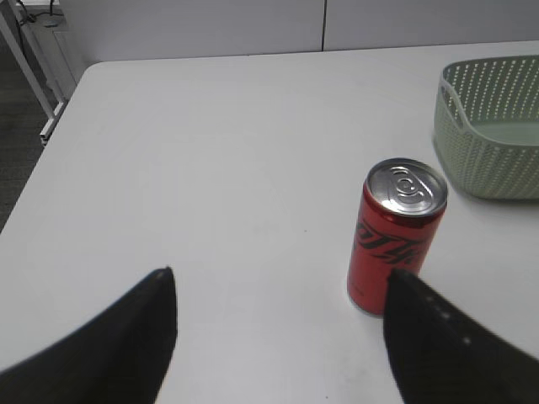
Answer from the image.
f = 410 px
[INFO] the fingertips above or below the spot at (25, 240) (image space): Below.
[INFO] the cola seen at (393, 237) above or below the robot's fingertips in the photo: Above.
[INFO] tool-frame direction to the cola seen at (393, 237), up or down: Down.
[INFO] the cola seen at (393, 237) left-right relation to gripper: Right.
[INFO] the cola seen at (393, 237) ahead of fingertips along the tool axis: 5.8 inches.
